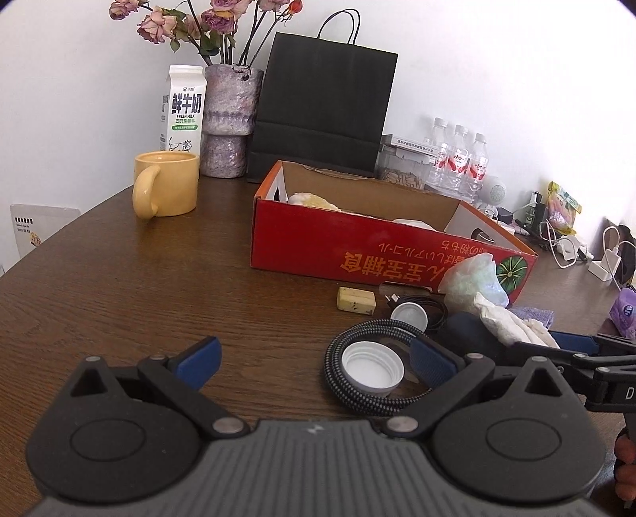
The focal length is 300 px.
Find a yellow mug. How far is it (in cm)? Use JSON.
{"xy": [166, 182], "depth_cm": 33.3}
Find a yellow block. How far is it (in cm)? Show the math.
Location: (355, 298)
Opposite edges: (336, 297), (375, 304)
Span in the image = sqrt((375 - 336)**2 + (304 - 297)**2) = 40 px
Real span ~ 3.3 cm
Distance = focal length * real span / span in the image = 300 * 3.3 / 40 = 24.8 cm
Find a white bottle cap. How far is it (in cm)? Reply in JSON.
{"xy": [372, 369], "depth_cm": 17.5}
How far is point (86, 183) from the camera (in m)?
0.64
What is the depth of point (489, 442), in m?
0.05
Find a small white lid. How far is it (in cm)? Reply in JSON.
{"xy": [410, 313], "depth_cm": 22.5}
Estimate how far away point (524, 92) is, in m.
0.58
